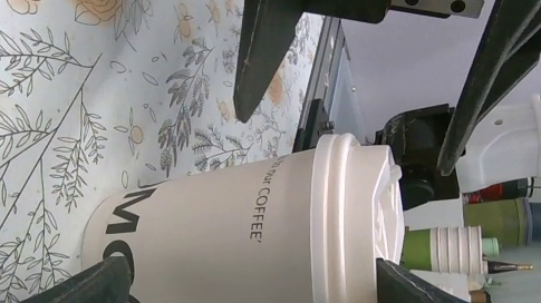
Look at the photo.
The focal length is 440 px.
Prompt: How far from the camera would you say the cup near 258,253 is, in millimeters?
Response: 139

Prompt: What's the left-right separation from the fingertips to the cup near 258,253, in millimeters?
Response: right 3

